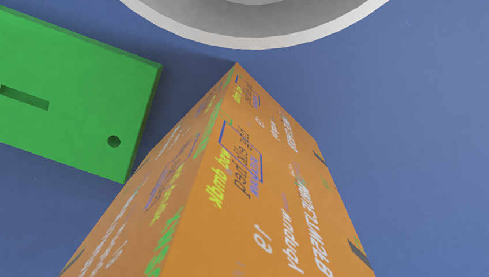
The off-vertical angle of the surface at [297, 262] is 0°.
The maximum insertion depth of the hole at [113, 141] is 9 mm.
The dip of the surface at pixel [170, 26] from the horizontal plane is 0°.
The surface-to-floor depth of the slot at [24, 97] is 5 mm.
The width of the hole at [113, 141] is 7 mm.
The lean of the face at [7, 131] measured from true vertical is 90°.
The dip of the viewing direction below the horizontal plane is 72°.
